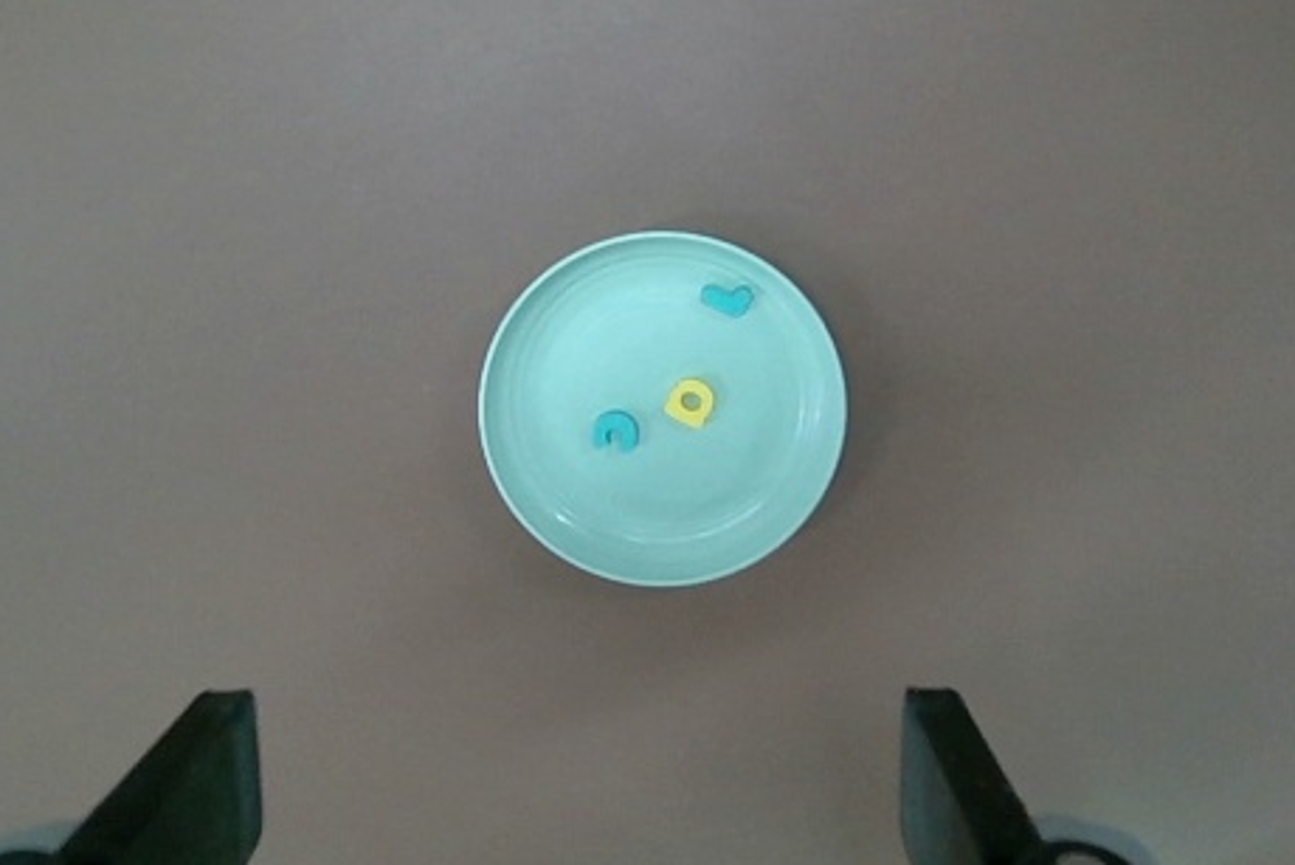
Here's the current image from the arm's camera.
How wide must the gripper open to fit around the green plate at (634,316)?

Probably around 7.7 inches.

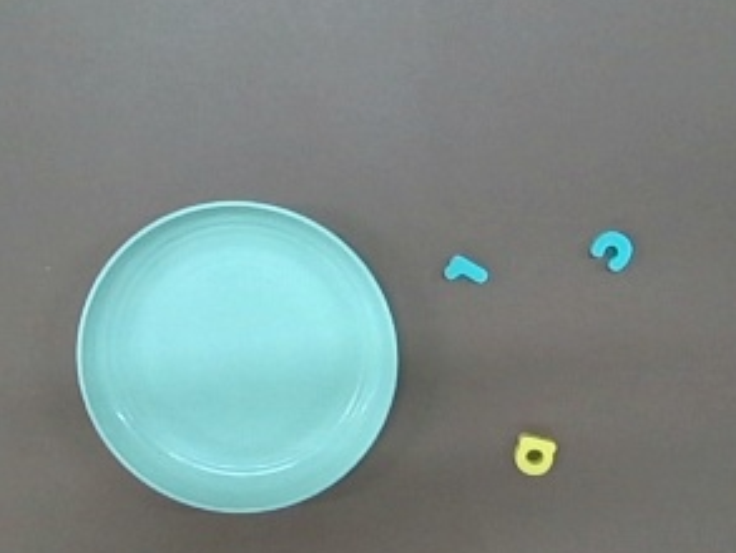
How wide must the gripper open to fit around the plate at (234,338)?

Probably around 7.7 inches.

